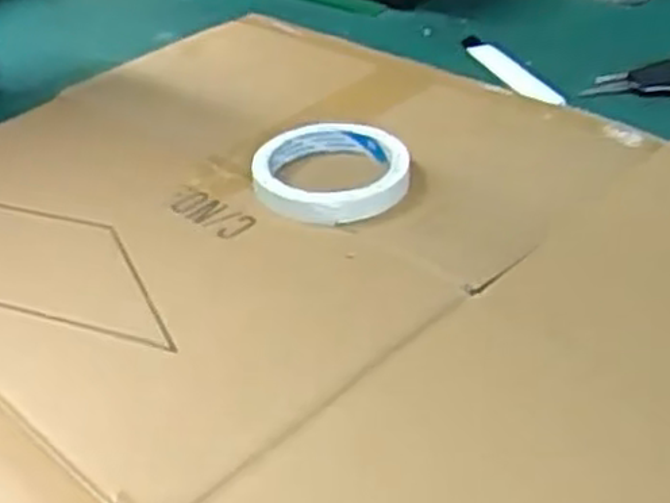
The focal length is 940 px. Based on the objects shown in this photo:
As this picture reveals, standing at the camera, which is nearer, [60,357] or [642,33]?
[60,357]

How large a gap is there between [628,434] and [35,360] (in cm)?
28.4

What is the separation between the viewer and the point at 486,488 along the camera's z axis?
15.22 inches

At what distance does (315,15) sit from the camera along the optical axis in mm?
852

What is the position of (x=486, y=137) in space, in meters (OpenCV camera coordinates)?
(0.098, -0.074, 0.623)

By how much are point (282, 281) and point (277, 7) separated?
43.7cm

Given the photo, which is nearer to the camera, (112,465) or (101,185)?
(112,465)

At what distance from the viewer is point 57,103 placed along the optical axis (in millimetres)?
702

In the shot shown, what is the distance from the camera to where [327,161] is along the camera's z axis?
2.005 ft

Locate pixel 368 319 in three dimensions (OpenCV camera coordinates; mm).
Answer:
(16, 35, 480)

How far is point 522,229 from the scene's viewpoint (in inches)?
20.71

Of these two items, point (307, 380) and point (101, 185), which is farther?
point (101, 185)

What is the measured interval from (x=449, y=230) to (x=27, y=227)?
25.5 cm

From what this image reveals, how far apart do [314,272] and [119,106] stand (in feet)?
0.870

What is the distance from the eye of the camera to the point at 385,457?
404 millimetres

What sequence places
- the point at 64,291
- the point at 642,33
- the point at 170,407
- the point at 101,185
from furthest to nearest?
the point at 642,33, the point at 101,185, the point at 64,291, the point at 170,407

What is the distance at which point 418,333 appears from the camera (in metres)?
0.469

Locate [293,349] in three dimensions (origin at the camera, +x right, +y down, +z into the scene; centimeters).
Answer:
(-2.1, 4.9, 46.7)

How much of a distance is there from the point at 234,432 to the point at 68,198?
9.29 inches

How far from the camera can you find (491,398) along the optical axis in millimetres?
426

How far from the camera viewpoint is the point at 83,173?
1.998 feet

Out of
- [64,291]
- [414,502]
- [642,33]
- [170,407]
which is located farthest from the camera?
[642,33]

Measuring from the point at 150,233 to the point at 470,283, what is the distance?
19.3 cm
